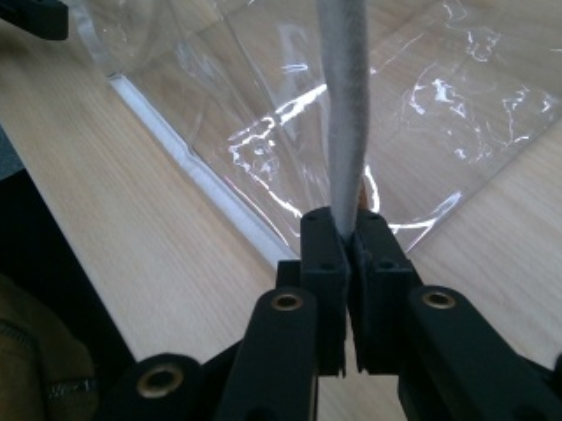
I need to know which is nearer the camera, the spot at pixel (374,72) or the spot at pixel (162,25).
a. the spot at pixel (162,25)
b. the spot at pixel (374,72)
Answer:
b
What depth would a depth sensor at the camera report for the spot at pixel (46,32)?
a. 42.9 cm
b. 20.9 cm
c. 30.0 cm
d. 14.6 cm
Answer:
b
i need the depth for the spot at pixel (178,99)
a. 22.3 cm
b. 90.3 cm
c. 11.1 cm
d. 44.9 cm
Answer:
a
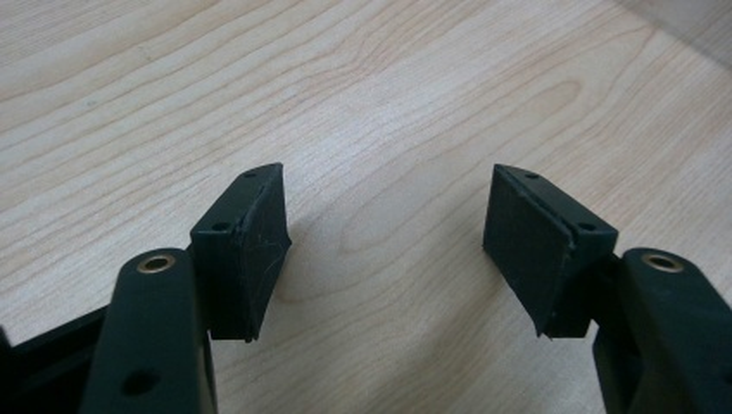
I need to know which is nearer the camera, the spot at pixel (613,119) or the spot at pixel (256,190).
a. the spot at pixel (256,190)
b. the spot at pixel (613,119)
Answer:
a
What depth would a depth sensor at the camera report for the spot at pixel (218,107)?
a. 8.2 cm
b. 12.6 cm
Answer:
b
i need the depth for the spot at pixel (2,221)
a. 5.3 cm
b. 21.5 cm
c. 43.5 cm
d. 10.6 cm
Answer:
d
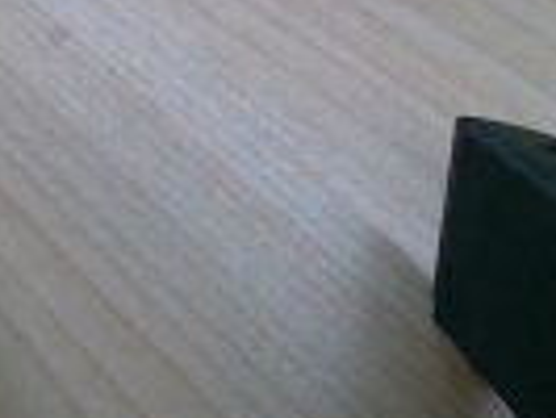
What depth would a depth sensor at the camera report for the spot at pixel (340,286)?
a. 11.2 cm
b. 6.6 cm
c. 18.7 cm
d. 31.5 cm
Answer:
a
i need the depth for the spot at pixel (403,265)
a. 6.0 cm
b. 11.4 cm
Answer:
b
